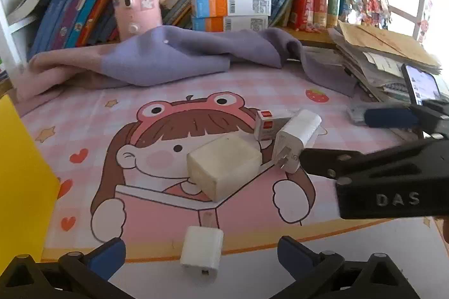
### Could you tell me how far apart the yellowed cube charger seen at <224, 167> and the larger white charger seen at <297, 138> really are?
2.6 inches

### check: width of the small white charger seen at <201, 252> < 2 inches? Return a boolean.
true

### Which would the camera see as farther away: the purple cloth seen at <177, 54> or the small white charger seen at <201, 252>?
The purple cloth sits farther back.

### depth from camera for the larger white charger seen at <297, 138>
It's about 7.3 inches away.

